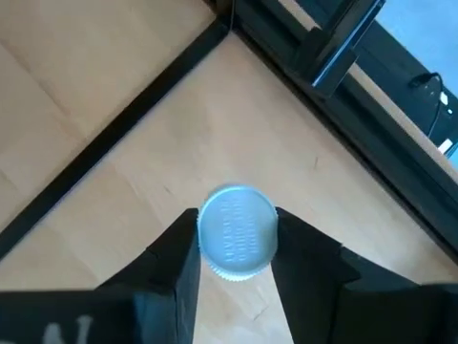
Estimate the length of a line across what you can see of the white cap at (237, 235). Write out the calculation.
Real span ≈ 2.8 cm
Endpoints: (237, 184), (237, 280)
Span in pixels = 280 - 184 = 96 px
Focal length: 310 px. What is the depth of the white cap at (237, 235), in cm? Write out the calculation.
Distance = focal length * real span / span in pixels = 310 * 2.8 / 96 = 9.0 cm
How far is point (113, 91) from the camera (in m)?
0.172
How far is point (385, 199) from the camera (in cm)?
16.3
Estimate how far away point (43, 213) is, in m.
0.167
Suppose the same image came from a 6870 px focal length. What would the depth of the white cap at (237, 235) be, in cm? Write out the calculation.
Distance = focal length * real span / span in pixels = 6870 * 2.8 / 96 = 200.4 cm
